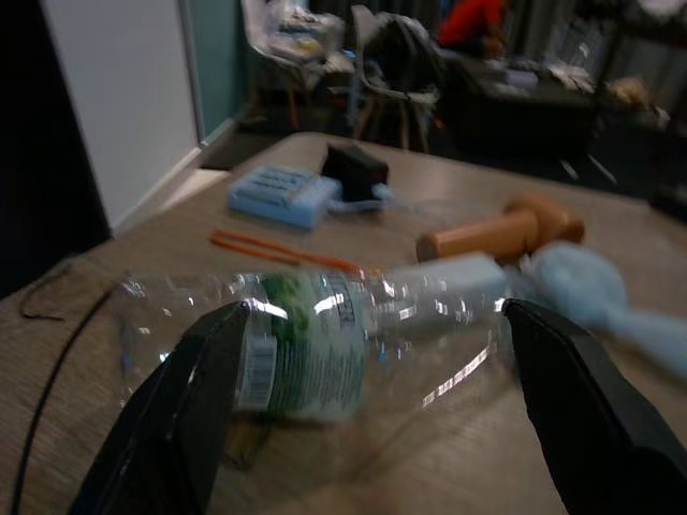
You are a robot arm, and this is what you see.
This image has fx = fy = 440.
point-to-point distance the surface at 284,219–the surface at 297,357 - 7.9 in
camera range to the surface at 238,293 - 6.8 in
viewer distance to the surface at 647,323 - 9.4 in
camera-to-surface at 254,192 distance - 13.9 in
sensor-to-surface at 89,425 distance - 7.3 in
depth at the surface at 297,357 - 6.4 in
